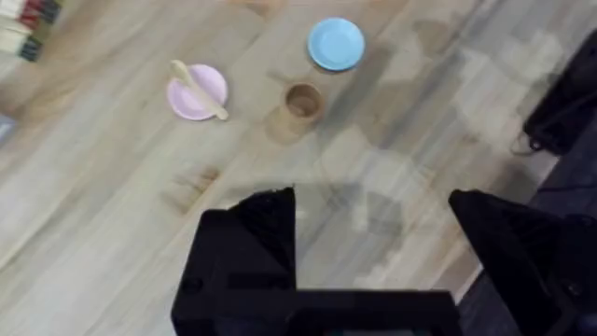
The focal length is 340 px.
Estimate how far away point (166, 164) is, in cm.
45.7
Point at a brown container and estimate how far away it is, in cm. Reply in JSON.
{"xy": [298, 105], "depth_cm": 45.5}
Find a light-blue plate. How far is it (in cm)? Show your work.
Position in the image: (336, 44)
Edge pixels: (306, 44), (366, 44)
Size in pixels = 366 - 306 = 60 px
Actual size ≈ 8.5 cm
Distance from the camera = focal length * actual size / size in pixels = 340 * 8.5 / 60 = 48.2 cm
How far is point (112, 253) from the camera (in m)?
0.436
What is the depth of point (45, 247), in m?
0.433
